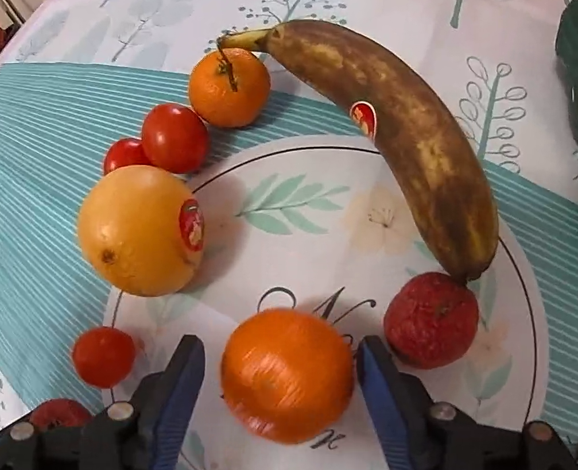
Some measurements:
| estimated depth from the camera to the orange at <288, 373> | 3.8 inches |
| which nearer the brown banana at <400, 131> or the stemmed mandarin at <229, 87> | the brown banana |
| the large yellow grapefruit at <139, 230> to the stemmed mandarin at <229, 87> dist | 3.0 inches |
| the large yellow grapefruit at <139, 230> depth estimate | 4.5 inches |
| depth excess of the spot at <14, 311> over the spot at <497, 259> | 1.8 inches |
